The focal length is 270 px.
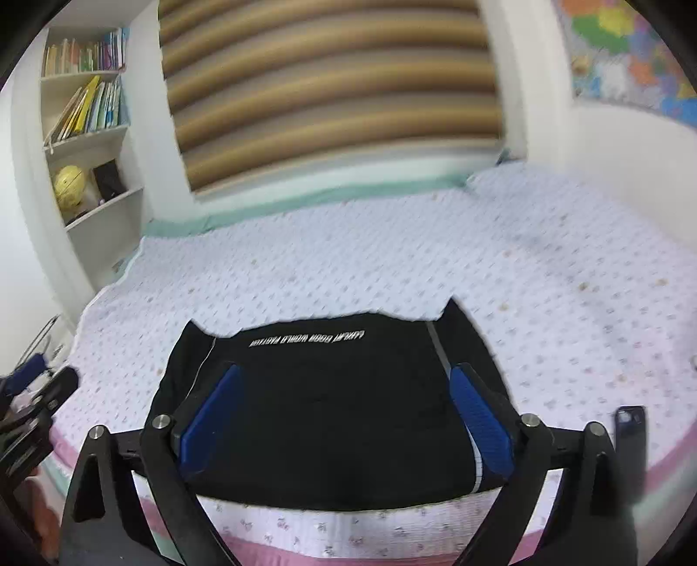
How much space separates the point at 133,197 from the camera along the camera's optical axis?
3.557 feet

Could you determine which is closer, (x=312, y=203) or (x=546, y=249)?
(x=546, y=249)

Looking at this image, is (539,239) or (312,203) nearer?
(539,239)

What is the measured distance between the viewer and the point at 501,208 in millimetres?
753

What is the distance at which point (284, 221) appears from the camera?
1.000 meters

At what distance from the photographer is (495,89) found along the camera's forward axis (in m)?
0.750

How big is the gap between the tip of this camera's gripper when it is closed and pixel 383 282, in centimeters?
49.2

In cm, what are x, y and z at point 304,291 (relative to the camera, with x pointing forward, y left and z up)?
(63.8, 10.2, -0.2)

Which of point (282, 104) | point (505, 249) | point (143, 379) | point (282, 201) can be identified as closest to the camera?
point (143, 379)

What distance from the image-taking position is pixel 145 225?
1173mm

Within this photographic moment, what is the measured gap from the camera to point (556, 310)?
413 mm

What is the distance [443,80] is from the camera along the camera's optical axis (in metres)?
0.769

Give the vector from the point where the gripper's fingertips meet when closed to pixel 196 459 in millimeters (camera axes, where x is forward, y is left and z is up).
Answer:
(-66, 49, -17)

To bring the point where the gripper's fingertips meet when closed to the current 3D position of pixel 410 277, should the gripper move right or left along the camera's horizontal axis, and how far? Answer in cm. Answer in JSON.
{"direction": "right", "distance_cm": 14.5}

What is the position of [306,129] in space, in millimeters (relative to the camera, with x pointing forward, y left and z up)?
(919, 158, 637)

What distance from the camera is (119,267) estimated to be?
3.139ft

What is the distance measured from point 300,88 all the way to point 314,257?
69.7 cm

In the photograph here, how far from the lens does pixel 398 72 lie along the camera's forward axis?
767 millimetres

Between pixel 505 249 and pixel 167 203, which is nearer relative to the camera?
pixel 505 249

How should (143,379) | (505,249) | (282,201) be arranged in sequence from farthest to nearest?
(282,201)
(505,249)
(143,379)

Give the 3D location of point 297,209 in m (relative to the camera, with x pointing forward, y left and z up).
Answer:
(1.054, 0.201, 0.333)

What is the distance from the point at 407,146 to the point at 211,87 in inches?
34.39

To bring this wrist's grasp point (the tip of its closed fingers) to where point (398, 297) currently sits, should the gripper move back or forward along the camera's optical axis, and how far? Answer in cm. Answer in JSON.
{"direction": "forward", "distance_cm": 42.7}

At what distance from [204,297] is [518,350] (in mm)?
783

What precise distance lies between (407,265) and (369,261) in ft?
0.354

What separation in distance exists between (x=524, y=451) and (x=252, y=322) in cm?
58.0

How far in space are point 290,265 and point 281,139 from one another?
0.575 m
